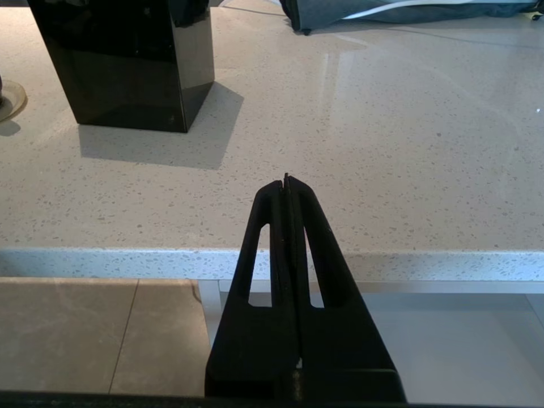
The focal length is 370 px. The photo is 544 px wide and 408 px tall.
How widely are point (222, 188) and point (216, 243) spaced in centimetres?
5.5

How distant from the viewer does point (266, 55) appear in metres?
0.505

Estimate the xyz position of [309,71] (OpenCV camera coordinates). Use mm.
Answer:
(48, -169, 470)

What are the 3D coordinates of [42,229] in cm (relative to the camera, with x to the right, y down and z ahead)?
(-17.9, 2.0, 27.4)

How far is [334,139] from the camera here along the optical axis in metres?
0.357

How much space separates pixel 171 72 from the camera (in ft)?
1.074

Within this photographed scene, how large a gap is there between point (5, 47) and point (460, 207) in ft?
2.066

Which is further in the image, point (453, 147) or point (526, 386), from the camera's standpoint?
point (526, 386)

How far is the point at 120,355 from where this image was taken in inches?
43.12

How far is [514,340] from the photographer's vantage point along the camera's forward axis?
1057mm

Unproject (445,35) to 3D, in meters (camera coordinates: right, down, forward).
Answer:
(0.265, -0.257, 0.568)

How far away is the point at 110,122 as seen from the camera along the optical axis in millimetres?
367

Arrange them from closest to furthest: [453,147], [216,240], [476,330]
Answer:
[216,240] → [453,147] → [476,330]

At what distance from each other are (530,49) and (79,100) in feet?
1.974

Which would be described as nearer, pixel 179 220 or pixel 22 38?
pixel 179 220

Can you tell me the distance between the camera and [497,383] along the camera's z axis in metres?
1.031

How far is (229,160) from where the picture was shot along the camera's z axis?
33.1cm

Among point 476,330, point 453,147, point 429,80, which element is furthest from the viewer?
point 476,330

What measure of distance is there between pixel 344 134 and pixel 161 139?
0.180m

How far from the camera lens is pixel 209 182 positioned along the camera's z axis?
31.0 centimetres

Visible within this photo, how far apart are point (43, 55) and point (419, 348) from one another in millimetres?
1044

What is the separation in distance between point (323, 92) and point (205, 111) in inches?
5.50

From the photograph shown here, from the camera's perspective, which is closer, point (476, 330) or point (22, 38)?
point (22, 38)
